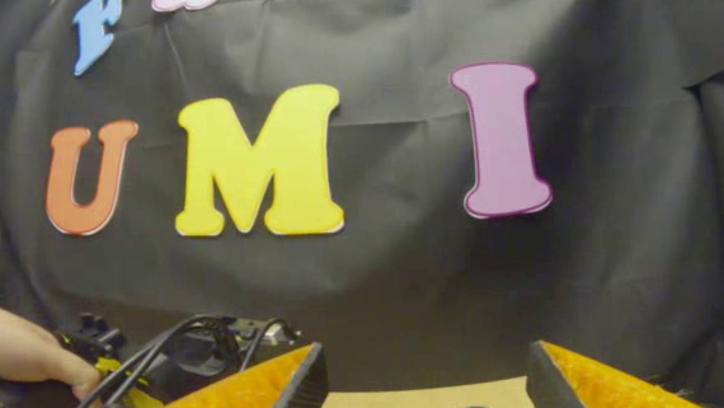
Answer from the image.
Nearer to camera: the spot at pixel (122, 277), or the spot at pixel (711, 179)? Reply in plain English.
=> Looks like the spot at pixel (711, 179).
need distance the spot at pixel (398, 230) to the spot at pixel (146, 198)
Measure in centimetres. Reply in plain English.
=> It's about 54.5 centimetres.
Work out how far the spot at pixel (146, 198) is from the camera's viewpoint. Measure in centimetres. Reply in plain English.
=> I'd say 79.4 centimetres.
